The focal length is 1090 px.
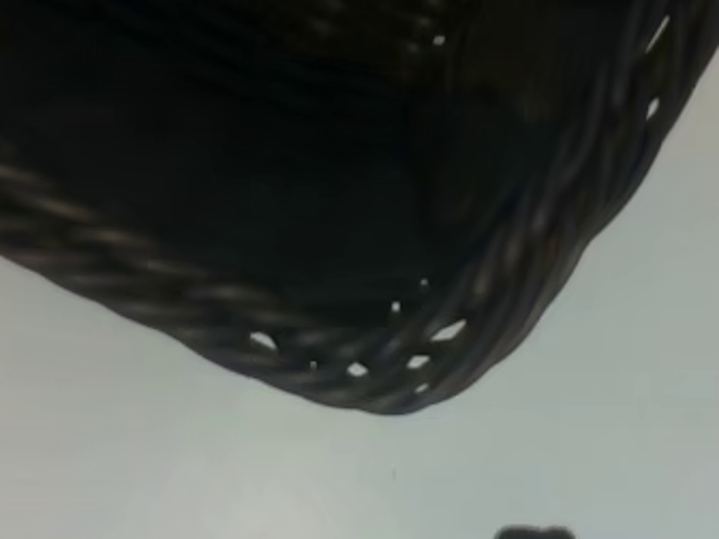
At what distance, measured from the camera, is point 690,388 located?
22.4 centimetres

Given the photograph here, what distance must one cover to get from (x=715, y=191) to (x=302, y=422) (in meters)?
0.097

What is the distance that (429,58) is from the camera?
0.218 m

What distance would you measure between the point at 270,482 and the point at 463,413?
43 millimetres

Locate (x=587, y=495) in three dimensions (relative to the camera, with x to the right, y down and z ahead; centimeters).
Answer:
(4.7, 4.7, 22.7)

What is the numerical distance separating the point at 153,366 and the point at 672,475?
0.111 metres

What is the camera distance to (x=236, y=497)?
0.762 feet

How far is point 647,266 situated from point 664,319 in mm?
12

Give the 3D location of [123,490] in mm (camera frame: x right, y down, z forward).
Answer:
(-50, 47, 234)

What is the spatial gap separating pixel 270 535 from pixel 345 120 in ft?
0.291

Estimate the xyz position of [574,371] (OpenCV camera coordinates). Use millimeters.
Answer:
(45, 21, 226)

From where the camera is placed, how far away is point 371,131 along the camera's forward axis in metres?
0.213

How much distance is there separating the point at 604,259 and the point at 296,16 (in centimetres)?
8.0

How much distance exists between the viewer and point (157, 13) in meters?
0.218

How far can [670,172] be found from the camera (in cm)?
22.2

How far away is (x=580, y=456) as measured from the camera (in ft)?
0.744

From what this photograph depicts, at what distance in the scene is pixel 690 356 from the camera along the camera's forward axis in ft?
0.735

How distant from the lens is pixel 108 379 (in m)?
0.233
